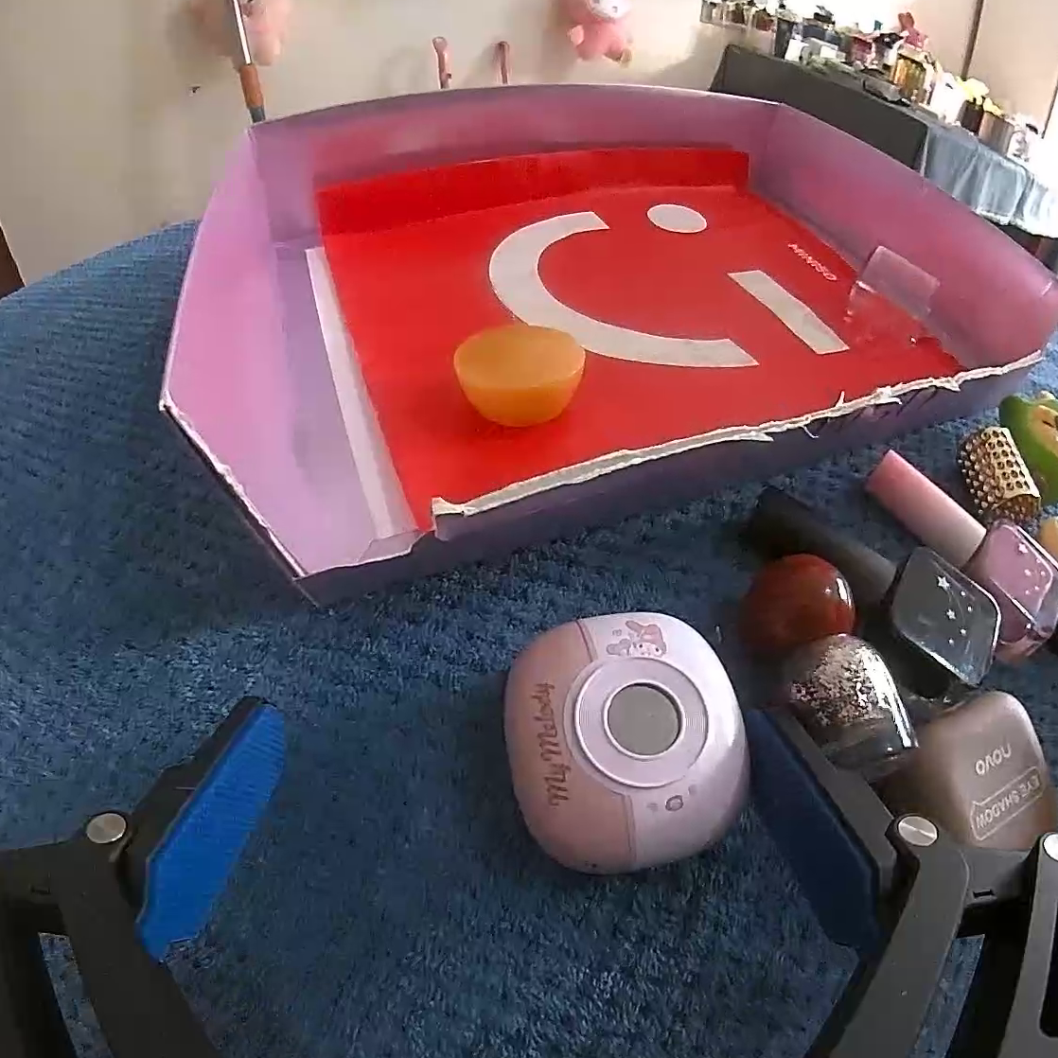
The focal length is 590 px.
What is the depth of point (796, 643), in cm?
11.3
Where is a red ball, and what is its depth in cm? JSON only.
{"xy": [798, 595], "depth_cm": 11.6}
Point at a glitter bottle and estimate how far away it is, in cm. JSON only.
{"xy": [850, 706], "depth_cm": 9.8}
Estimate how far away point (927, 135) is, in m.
0.70
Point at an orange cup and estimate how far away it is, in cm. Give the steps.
Pixel: (519, 378)
Edges: (452, 362), (578, 387)
Span in pixels = √((578 − 452)² + (387 − 362)²) = 128 px
Physical span ≈ 3.6 cm
Distance from the camera = focal length × physical span ÷ span in pixels = 590 × 3.6 ÷ 128 = 16.6 cm
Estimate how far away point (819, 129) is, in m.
0.24
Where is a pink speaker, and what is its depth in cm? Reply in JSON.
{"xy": [627, 739], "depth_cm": 9.6}
